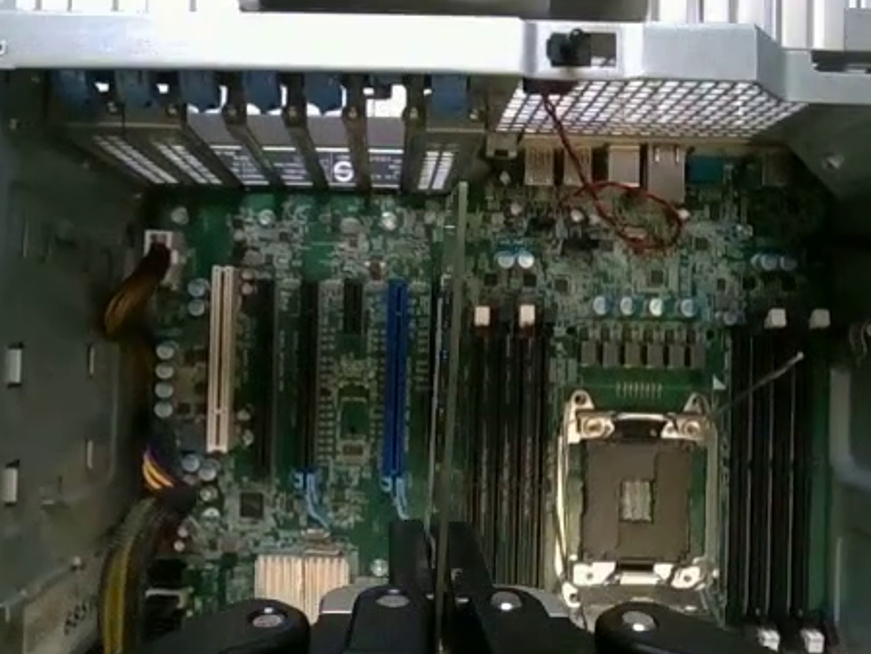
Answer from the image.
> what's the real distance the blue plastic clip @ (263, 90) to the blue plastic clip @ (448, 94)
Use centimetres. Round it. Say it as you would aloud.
six centimetres
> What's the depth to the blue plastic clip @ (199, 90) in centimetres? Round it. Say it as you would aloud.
twenty-five centimetres
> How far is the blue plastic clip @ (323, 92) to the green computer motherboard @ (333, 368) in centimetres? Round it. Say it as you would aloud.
fifteen centimetres
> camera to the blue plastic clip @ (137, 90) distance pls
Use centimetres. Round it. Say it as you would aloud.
twenty-five centimetres
